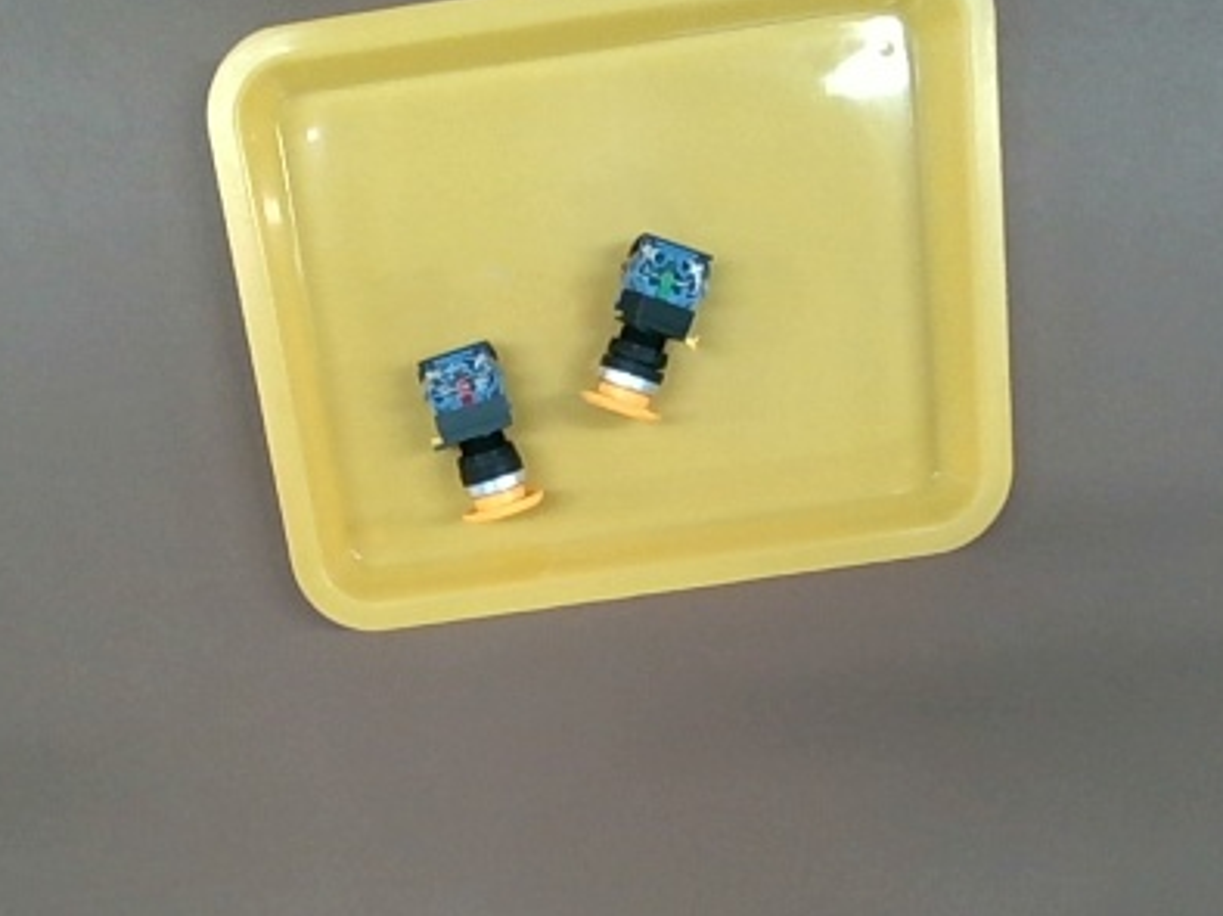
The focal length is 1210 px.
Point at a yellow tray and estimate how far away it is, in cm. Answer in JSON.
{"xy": [445, 169], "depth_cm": 53.6}
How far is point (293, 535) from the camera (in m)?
0.552
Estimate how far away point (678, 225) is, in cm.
54.3
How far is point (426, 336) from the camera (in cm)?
55.4
